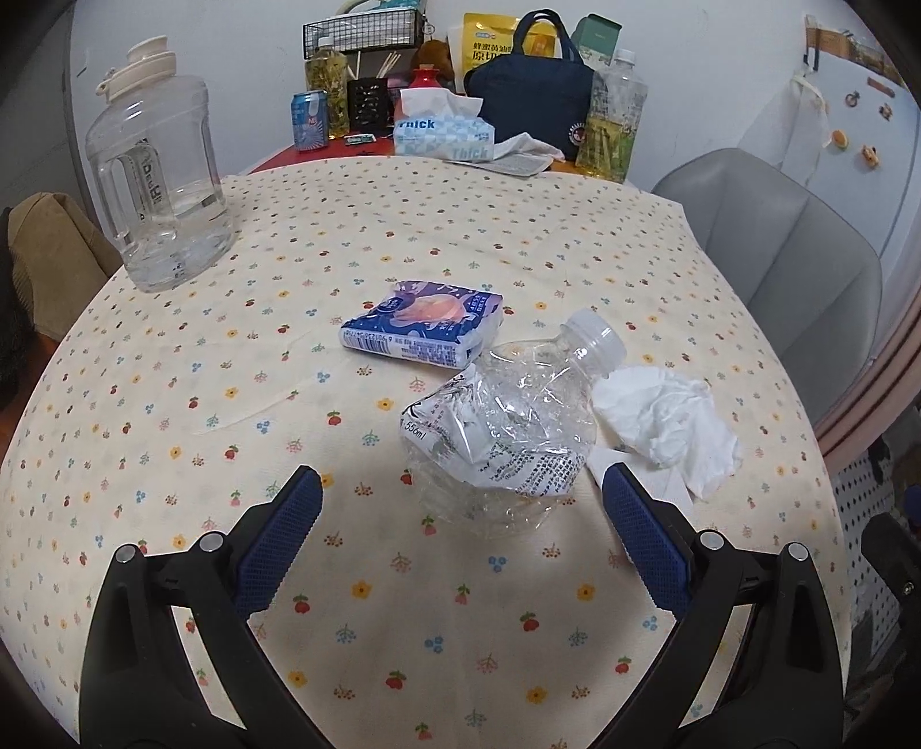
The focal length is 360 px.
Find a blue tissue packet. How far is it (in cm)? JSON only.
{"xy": [433, 323], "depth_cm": 16.9}
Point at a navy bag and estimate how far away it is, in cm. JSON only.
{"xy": [541, 97], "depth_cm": 44.4}
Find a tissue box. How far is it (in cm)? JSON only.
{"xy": [452, 139], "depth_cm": 40.9}
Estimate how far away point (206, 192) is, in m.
0.218
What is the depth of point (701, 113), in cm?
63.3
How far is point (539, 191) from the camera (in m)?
0.386
